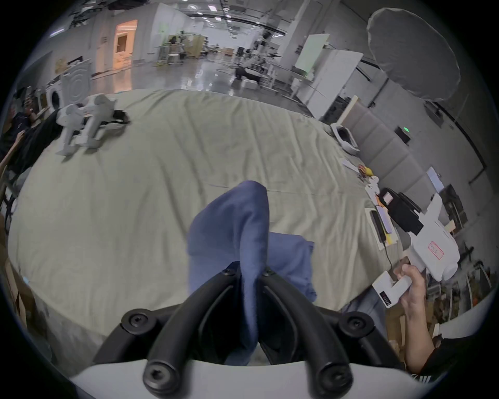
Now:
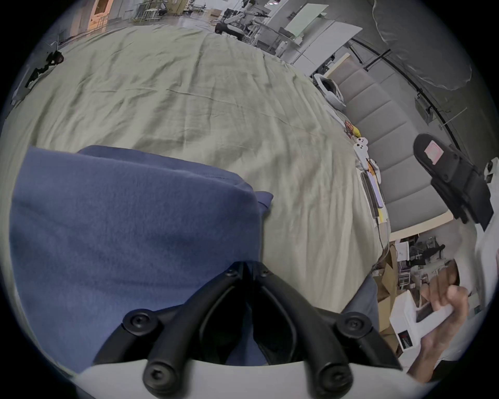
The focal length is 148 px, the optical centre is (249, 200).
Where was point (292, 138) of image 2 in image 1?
[320, 205]
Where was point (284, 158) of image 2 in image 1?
[317, 219]
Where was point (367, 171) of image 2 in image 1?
[377, 206]
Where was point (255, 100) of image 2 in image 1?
[299, 184]
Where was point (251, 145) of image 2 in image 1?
[302, 217]
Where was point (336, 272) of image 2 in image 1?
[346, 276]
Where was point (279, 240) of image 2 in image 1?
[316, 259]
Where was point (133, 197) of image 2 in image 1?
[268, 246]
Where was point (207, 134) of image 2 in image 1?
[284, 215]
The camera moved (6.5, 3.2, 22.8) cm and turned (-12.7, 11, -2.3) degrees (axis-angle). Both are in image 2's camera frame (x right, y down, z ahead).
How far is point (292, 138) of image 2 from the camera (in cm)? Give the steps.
Match in image 1: (320, 205)
Lens distortion: too large to triangulate
Estimated depth ~ 24.0 cm
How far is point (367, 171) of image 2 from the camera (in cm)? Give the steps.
Match in image 1: (377, 206)
Lens distortion: too large to triangulate
Estimated depth ~ 47.9 cm
